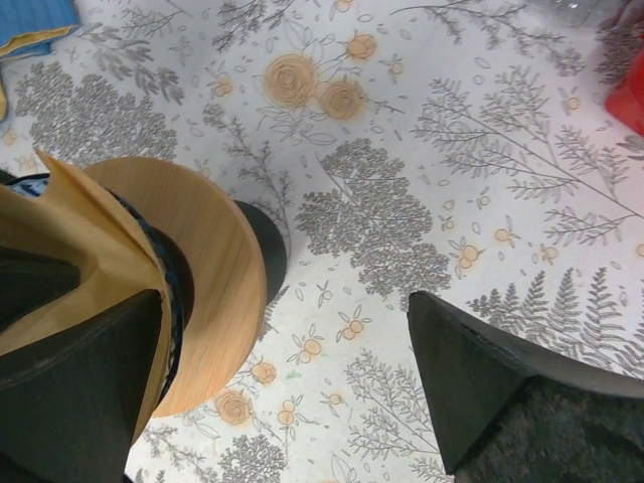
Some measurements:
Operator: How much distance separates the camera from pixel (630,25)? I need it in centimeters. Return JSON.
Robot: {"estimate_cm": 29.4}
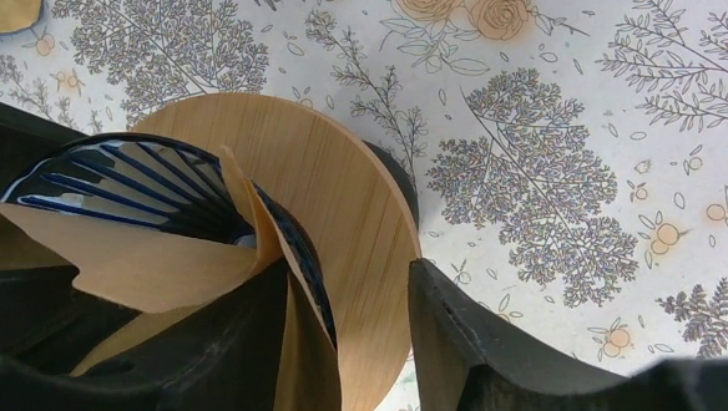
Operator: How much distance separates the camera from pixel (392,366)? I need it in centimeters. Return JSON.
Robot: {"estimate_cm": 16.4}
